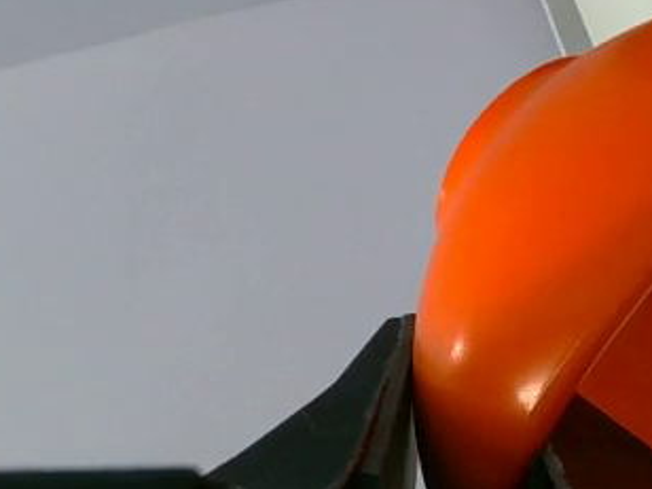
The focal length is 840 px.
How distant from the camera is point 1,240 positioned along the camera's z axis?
0.733 m

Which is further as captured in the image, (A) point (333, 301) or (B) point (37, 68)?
(B) point (37, 68)

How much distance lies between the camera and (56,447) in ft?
2.190

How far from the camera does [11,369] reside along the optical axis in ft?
2.276

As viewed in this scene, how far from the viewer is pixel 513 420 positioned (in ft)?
0.304

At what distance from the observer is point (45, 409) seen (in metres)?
0.679

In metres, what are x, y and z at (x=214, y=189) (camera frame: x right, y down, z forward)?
(-0.089, -0.046, 0.717)

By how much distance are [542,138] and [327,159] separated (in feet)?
1.990

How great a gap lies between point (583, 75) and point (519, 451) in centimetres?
5.3

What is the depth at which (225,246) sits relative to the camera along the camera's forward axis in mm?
698

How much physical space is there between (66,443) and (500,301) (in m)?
0.625

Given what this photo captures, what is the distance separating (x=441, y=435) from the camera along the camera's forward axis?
103 mm

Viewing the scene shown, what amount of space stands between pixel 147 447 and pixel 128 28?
39.0 cm

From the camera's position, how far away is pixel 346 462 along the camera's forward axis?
8.6 cm

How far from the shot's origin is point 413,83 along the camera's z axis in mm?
719

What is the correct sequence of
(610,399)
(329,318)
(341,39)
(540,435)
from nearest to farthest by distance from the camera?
(540,435)
(610,399)
(329,318)
(341,39)

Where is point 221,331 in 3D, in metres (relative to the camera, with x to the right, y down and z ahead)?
(-0.079, 0.067, 0.676)

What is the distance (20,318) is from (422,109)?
1.201ft

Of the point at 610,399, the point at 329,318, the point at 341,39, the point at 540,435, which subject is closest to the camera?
the point at 540,435

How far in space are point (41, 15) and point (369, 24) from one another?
0.291 meters

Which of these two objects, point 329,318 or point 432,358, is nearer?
point 432,358

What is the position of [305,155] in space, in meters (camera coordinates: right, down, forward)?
(-0.015, -0.075, 0.713)

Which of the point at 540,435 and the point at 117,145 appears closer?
the point at 540,435
